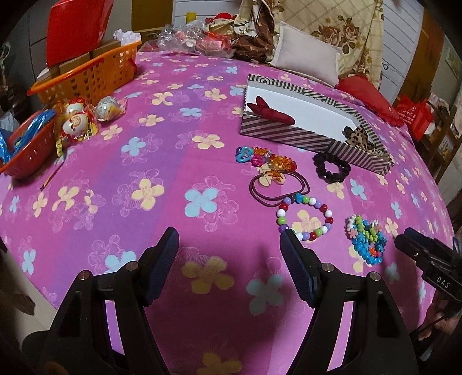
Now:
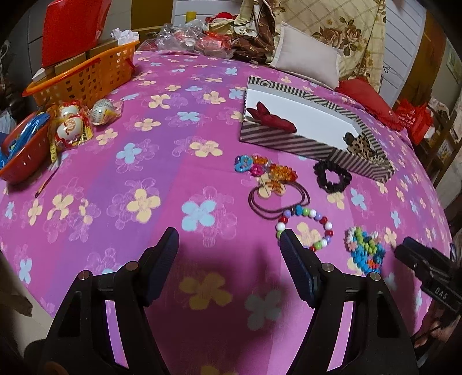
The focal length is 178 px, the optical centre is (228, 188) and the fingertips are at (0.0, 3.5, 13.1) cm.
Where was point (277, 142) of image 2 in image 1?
[276, 134]
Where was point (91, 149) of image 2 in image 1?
[96, 144]
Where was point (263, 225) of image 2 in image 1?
[264, 211]
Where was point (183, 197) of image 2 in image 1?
[186, 185]
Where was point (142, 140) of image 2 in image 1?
[146, 134]
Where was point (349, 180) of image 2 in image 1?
[348, 170]
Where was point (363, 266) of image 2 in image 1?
[365, 254]
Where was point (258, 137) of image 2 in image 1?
[258, 130]
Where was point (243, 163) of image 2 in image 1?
[243, 154]
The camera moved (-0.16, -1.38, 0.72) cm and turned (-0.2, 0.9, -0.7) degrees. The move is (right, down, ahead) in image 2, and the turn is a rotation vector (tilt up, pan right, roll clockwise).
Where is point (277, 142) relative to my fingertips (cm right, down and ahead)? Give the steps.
Same point in image 1: (276, 134)
Lens distortion: small
Corrected for the turn = (276, 134) rotated by (0.2, -0.9, 0.7) degrees = (274, 134)
Parallax in y = 134 - 142 = -8 px, too small to triangulate
Estimated depth: about 24.9 cm
Right of the camera: about 7.1 cm
Down from the camera: about -6.9 cm
From the fingertips = (right, down, depth) - fingertips = (7.1, -6.9, 24.9) - (0.0, 3.5, 13.1) = (7.1, -10.4, 11.8) cm
Between the fingers? no
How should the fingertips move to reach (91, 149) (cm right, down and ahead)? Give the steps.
Same point in image 1: (96, 144)
Lens distortion: too large to triangulate
Estimated depth: about 21.2 cm
Right of the camera: about -21.4 cm
Down from the camera: about -6.1 cm
From the fingertips = (right, down, depth) - fingertips = (-21.4, -6.1, 21.2) - (0.0, 3.5, 13.1) = (-21.4, -9.6, 8.1) cm
Between the fingers? no
